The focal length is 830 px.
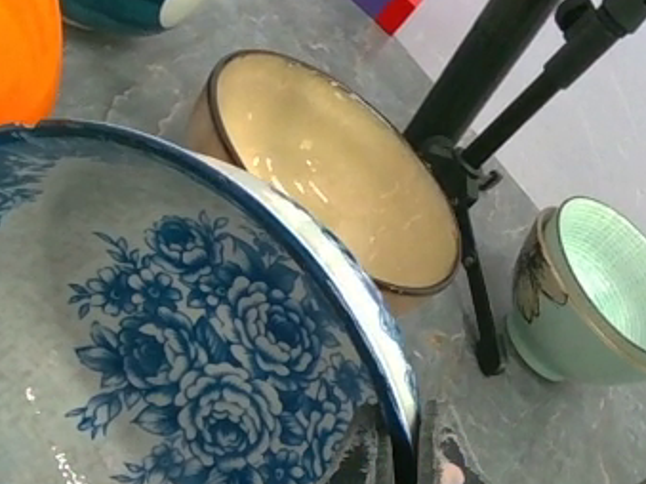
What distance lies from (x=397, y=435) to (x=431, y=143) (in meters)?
0.39

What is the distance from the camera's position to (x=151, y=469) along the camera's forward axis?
7.52 inches

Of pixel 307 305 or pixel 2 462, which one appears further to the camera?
pixel 2 462

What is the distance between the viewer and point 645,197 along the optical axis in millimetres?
631

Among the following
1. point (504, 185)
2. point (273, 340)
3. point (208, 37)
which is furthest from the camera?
point (504, 185)

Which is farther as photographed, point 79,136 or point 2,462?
point 2,462

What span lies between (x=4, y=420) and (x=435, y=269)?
20.7cm

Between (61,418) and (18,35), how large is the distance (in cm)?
8.3

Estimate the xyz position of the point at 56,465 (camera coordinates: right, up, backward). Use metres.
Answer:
(-0.060, -0.051, -0.191)

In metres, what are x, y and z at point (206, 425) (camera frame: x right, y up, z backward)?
(-0.026, -0.041, -0.185)

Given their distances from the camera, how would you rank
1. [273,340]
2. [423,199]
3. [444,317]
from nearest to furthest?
[273,340], [423,199], [444,317]

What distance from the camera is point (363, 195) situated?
391 mm

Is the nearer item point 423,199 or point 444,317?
point 423,199

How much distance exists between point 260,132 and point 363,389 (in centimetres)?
22.9

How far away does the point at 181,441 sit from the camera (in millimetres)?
188

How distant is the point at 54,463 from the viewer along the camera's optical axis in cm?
19.1

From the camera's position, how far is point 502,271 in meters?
0.54

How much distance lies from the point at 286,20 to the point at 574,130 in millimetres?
245

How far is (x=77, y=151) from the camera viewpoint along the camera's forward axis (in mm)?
152

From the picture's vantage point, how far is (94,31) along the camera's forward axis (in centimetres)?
42.0

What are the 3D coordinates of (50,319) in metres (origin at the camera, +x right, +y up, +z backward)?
(-0.058, -0.017, -0.185)

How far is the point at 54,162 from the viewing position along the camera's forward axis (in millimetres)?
156

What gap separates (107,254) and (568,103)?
1.789 feet
